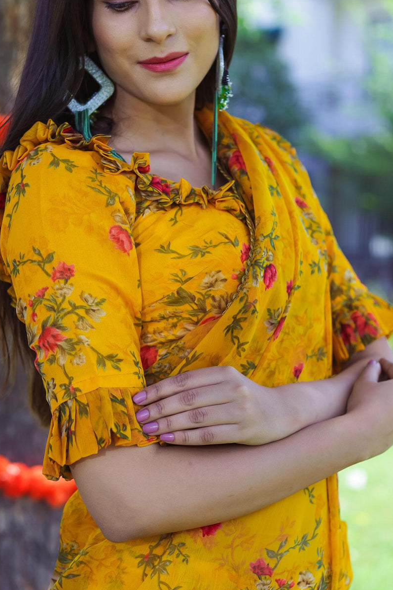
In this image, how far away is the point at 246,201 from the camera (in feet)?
5.11

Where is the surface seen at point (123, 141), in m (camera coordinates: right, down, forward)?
(-0.16, -0.33, 1.61)

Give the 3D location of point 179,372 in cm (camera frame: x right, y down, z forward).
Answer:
(-3, 14, 138)

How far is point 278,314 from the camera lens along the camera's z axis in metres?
1.43

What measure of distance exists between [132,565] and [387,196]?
11.6 meters

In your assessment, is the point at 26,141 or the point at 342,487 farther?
the point at 342,487

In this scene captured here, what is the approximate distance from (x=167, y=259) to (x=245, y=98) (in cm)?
1288

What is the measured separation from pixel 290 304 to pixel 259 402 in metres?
0.25

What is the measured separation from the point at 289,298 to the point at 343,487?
14.2ft

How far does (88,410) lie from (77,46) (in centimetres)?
75

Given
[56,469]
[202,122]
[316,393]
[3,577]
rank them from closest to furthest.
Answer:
[56,469] < [316,393] < [202,122] < [3,577]

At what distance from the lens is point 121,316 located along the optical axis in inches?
48.2

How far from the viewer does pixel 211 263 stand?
1.39m

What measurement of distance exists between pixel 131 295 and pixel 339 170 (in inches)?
543

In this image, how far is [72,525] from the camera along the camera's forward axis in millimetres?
1509

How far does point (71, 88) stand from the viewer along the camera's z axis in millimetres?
1496

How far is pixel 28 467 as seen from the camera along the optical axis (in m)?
2.48

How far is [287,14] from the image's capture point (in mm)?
14592

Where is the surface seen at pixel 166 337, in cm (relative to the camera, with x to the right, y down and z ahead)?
(-5, 8, 137)

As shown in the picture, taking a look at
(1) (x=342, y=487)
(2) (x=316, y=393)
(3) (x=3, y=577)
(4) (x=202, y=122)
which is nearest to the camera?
(2) (x=316, y=393)

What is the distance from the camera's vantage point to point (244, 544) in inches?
54.8

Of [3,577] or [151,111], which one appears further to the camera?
[3,577]

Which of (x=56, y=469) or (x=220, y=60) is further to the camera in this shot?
(x=220, y=60)
